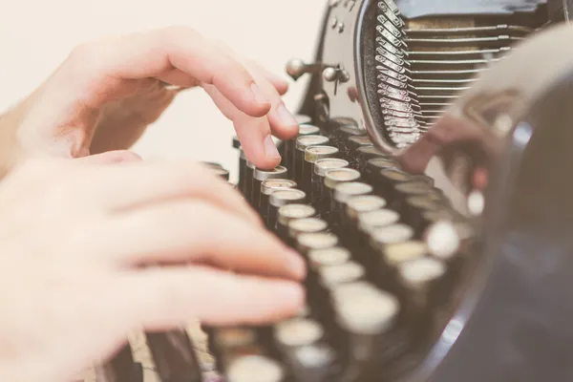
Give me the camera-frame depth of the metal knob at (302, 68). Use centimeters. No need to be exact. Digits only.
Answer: 44
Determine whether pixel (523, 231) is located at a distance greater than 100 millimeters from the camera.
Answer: Yes
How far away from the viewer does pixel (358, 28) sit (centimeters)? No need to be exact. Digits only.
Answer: 39
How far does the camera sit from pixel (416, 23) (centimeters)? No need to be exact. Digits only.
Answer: 40
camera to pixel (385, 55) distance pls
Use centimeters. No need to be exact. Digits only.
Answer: 40
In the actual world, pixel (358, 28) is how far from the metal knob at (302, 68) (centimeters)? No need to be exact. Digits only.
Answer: 6
